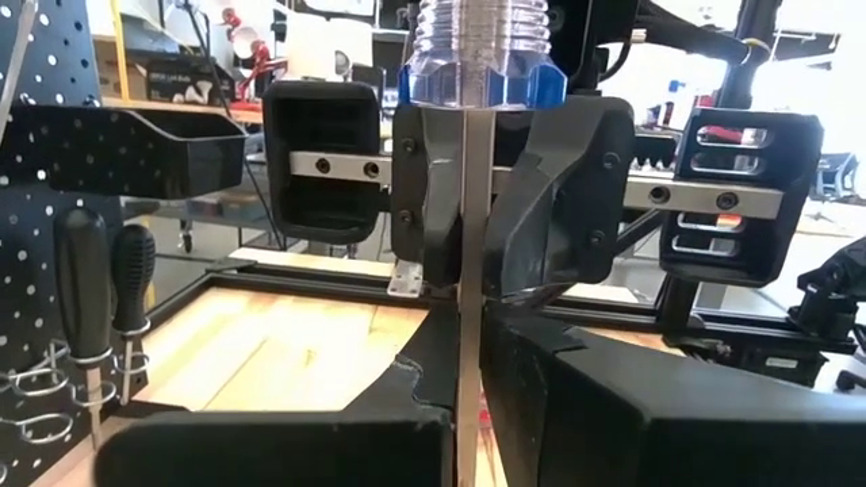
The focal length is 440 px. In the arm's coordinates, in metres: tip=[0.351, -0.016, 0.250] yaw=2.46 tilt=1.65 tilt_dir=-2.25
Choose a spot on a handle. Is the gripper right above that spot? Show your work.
Handle: pixel (472, 54)
Going straight down, the gripper lands at: (477, 324)
Gap right in the image ~ -0.008 m
Gap up in the image ~ -0.005 m (measured parallel to the ground, though from here the point appears above the landing spot)
Image right, in the arm's axes = (cos(yaw), sin(yaw)) = (cos(2.46), sin(2.46)) = (-0.777, 0.630)
Image up, in the arm's axes = (-sin(yaw), cos(yaw)) = (-0.630, -0.777)
Move = gap right * image right + gap up * image up = -0.008 * (-0.777, 0.630) + (-0.005) * (-0.630, -0.777) = (0.009, -0.001) m
Target = tip + move = (0.351, -0.016) + (0.009, -0.001) = (0.360, -0.017) m
Distance to move = sqrt(0.009**2 + (-0.001)**2) = 0.009 m
Lined up (within 0.02 m)? 0.009 < 0.02, so yes
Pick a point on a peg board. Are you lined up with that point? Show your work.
Peg board: pixel (30, 291)
Going straight down, the gripper lands at: (477, 324)
Gap right in the image ~ -0.286 m
Gap up in the image ~ 0.180 m
Image right, in the arm's axes = (cos(yaw), sin(yaw)) = (cos(2.46), sin(2.46)) = (-0.777, 0.630)
Image up, in the arm's axes = (-sin(yaw), cos(yaw)) = (-0.630, -0.777)
Move = gap right * image right + gap up * image up = -0.286 * (-0.777, 0.630) + 0.180 * (-0.630, -0.777) = (0.109, -0.320) m
Target = tip + move = (0.351, -0.016) + (0.109, -0.320) = (0.460, -0.336) m
Distance to move = sqrt(0.109**2 + (-0.320)**2) = 0.338 m
Lined up (within 0.02 m)? 0.338 >= 0.02, so no
